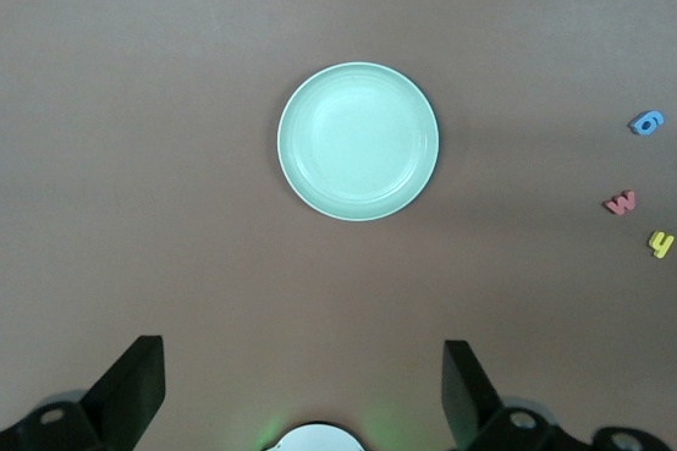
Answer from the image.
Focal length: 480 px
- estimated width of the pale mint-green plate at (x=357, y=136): 20 centimetres
